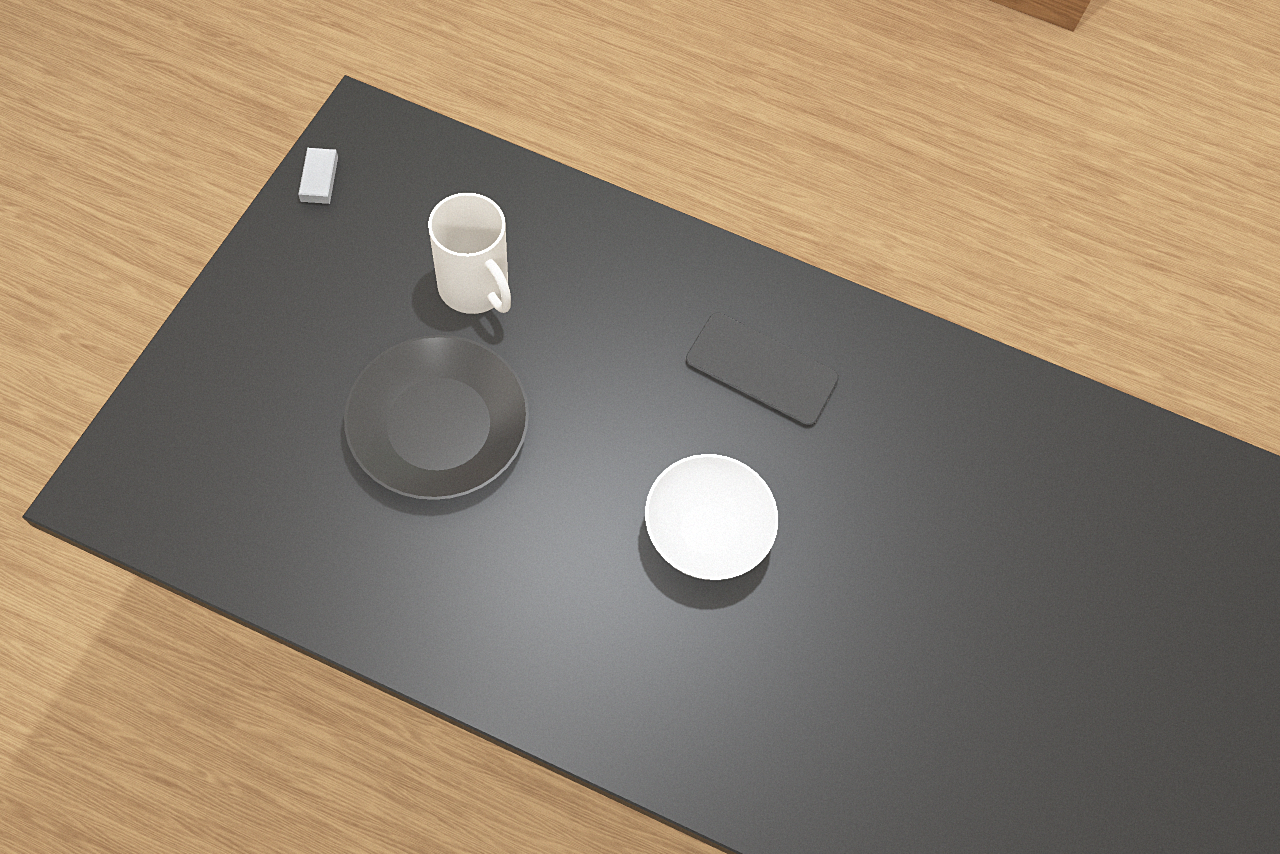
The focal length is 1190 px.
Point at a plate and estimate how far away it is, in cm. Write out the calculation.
Position in the image: (436, 417)
Edges: (344, 417), (528, 417)
Span in the image = 528 - 344 = 184 px
True span ≈ 18.8 cm
Distance = focal length · true span / span in the image = 1190 · 18.8 / 184 = 121.6 cm
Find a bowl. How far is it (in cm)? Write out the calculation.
Position in the image: (711, 517)
Edges: (645, 517), (777, 517)
Span in the image = 777 - 645 = 132 px
True span ≈ 13.3 cm
Distance = focal length · true span / span in the image = 1190 · 13.3 / 132 = 119.9 cm
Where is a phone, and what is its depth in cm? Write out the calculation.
Position in the image: (762, 369)
Edges: (697, 337), (826, 401)
Span in the image = √((826 - 697)² + (401 - 337)²) = 144 px
True span ≈ 15.7 cm
Distance = focal length · true span / span in the image = 1190 · 15.7 / 144 = 129.7 cm
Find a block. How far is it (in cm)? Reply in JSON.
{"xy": [318, 175], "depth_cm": 135.6}
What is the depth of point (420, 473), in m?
1.221
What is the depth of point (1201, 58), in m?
2.528
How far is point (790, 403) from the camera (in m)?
1.285
